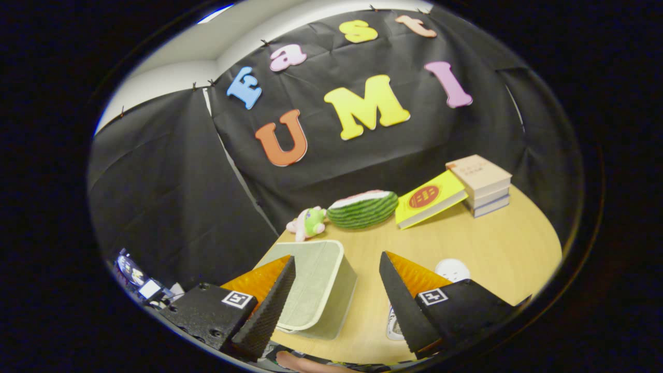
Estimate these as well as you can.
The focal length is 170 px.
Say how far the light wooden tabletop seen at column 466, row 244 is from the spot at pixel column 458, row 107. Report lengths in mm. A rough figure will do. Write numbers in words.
Seven hundred three millimetres
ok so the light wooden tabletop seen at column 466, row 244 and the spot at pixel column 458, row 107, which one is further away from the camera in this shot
The spot at pixel column 458, row 107
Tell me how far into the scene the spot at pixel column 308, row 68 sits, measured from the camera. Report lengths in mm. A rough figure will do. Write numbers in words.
Six hundred forty-four millimetres
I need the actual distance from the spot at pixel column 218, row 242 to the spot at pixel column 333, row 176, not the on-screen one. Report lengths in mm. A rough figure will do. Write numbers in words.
Eight hundred seventy-three millimetres
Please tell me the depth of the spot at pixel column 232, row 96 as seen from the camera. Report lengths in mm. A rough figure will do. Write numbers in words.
Eight hundred five millimetres
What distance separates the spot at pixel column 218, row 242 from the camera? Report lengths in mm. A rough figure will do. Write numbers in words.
Eight hundred seventeen millimetres
